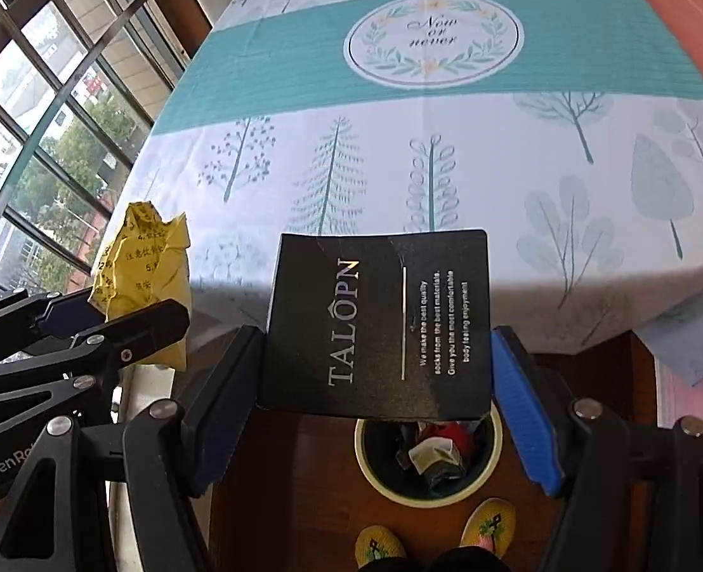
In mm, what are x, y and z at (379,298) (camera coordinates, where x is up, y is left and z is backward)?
(-4, -9, -120)

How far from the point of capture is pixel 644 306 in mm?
251

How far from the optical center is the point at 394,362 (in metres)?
0.115

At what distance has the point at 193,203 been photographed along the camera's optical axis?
1.227 feet

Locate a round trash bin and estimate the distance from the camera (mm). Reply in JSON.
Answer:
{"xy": [388, 480], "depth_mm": 641}

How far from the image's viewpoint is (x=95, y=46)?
56.5 centimetres

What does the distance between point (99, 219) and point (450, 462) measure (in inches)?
33.32

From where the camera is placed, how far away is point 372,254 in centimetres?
12.5

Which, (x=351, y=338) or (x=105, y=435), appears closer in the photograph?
(x=105, y=435)

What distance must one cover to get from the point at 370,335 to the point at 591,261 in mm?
215

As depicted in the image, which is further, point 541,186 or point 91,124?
point 91,124

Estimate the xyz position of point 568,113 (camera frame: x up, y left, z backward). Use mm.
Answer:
(153, -200, -296)

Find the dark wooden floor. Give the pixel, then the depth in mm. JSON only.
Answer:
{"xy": [287, 510], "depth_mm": 849}

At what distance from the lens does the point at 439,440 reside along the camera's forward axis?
0.669 metres

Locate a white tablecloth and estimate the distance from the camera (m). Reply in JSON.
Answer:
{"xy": [515, 181], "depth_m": 0.288}

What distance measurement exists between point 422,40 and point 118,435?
453mm

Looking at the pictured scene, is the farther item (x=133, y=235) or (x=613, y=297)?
(x=613, y=297)

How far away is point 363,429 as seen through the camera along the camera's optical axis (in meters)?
0.633

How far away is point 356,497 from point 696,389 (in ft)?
2.391

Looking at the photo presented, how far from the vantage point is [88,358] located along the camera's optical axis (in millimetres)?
106
